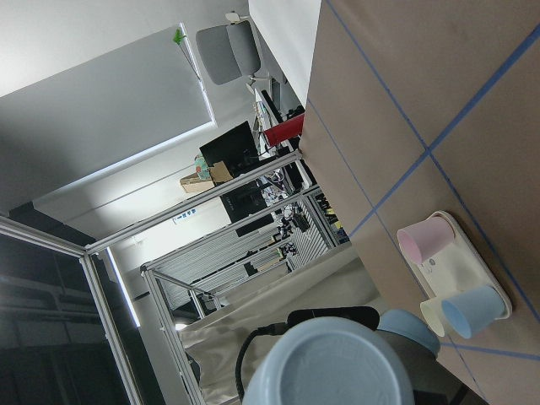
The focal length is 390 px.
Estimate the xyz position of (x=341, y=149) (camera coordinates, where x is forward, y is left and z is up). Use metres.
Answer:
(1.116, -0.201, 0.147)

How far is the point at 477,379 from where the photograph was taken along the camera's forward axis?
944 millimetres

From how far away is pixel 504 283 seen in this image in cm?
66.6

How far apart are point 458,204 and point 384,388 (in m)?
0.580

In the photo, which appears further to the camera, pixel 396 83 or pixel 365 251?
pixel 365 251

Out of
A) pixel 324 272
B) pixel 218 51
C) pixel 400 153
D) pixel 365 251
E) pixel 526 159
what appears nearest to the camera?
pixel 526 159

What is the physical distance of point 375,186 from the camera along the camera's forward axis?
999mm

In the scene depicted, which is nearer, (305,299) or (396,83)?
(396,83)

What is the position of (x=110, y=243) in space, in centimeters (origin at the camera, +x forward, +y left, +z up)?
(149.0, 61.5, -16.1)

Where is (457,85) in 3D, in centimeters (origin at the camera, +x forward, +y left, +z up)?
(55.7, -26.7, 16.5)

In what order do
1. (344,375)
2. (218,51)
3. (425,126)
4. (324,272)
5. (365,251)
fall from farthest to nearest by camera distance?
(218,51) > (324,272) > (365,251) > (425,126) > (344,375)

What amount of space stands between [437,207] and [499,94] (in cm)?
30.7

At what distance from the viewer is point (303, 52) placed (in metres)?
1.340

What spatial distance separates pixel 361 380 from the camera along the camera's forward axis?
0.621 ft

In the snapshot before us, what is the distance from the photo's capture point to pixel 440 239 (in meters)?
0.727

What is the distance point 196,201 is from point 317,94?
66.9 cm

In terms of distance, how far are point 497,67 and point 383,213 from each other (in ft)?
1.964

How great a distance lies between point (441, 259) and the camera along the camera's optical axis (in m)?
0.841

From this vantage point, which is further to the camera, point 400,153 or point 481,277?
point 400,153

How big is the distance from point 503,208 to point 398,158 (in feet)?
0.883

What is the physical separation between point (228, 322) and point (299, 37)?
135.2 centimetres

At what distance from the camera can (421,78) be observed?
626 millimetres

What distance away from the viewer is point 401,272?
110.7cm
